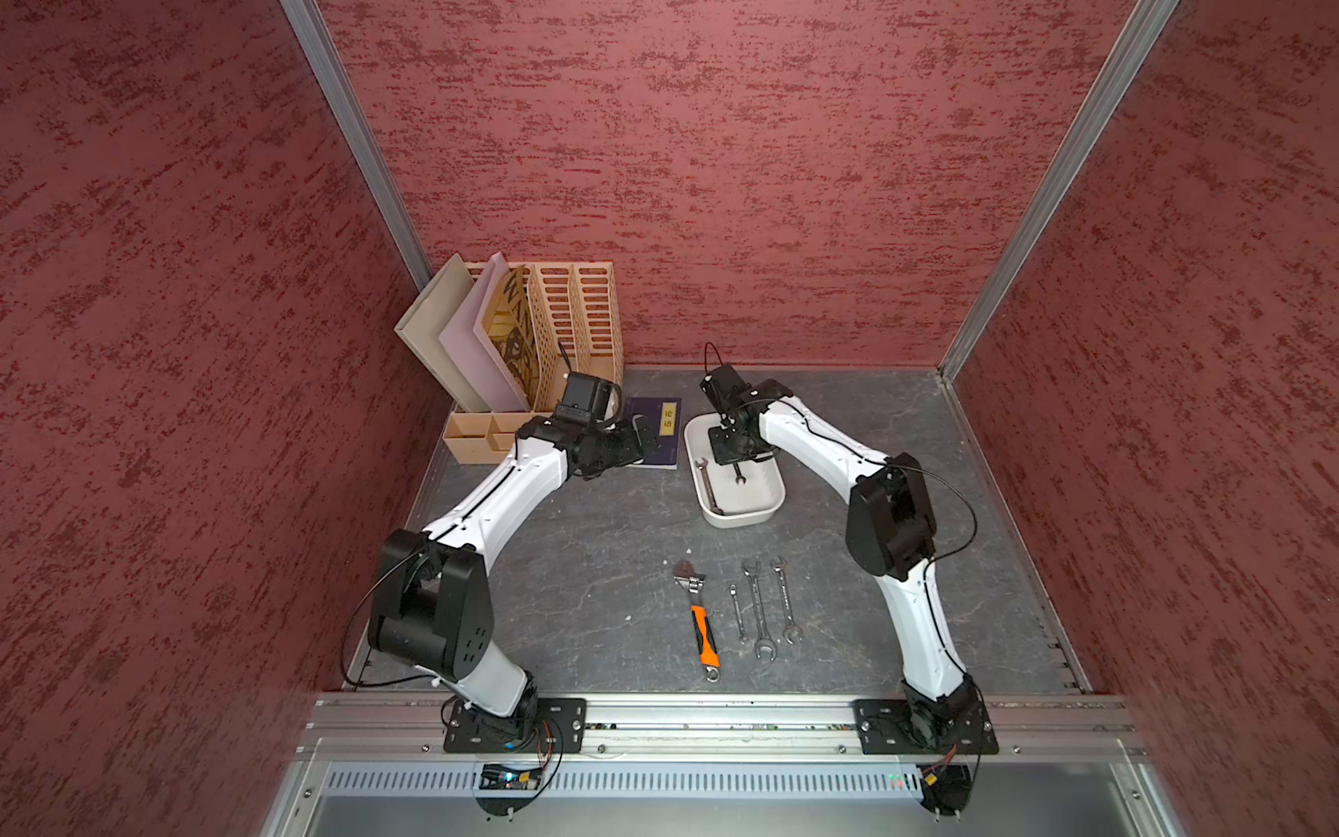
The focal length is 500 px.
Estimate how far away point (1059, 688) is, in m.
0.80
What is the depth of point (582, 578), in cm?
90.6
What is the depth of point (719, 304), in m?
1.13
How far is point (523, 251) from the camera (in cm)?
102.2
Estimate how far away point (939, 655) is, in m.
0.63
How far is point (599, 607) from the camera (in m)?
0.87
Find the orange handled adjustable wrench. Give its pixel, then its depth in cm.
(686, 576), 89.4 cm
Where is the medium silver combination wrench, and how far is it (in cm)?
(793, 631), 84.4 cm
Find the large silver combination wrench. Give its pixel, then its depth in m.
(766, 649), 0.824 m
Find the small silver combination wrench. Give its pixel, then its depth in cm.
(743, 636), 84.1 cm
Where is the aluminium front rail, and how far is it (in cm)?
(1042, 727), 77.4 cm
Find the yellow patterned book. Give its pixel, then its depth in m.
(512, 328), 1.018 m
